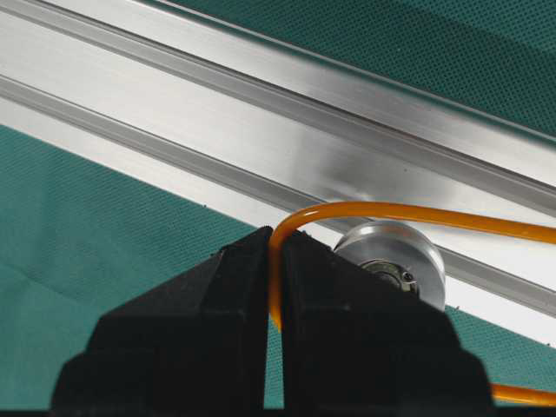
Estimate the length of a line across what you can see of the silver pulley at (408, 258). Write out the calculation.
Actual size ≈ 2.7 cm
Endpoints: (351, 228), (445, 278)
Apparent size = √((445 − 351)² + (278 − 228)²) = 106 px
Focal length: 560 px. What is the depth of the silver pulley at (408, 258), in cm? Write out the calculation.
Distance from the camera = focal length × actual size ÷ apparent size = 560 × 2.7 ÷ 106 = 14.3 cm
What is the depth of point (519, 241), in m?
0.164
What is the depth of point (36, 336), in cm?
27.5
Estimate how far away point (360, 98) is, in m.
0.158
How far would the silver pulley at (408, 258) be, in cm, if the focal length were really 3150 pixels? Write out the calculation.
Distance from the camera = focal length × actual size ÷ apparent size = 3150 × 2.7 ÷ 106 = 80.2 cm
